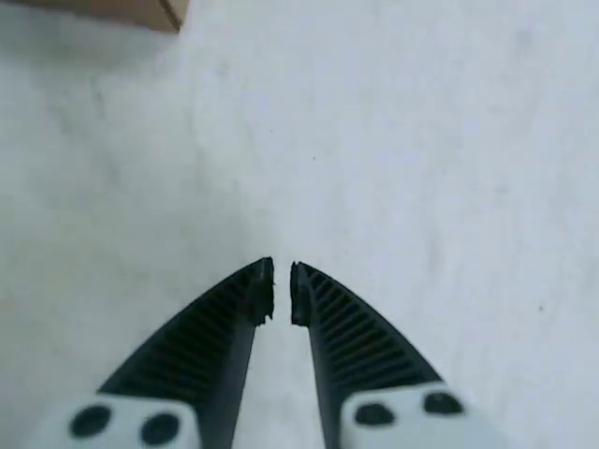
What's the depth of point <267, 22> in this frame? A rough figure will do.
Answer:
0.18 m
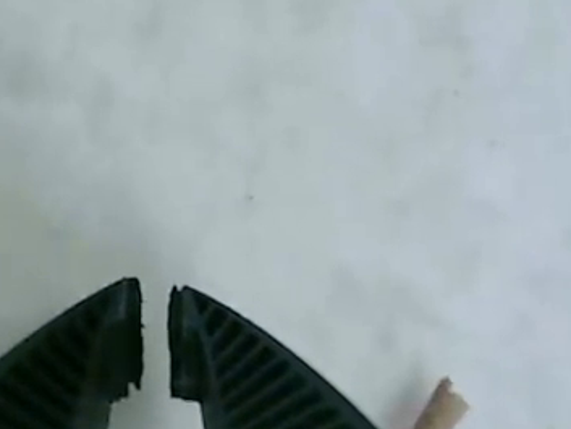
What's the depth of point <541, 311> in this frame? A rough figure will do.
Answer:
0.15 m
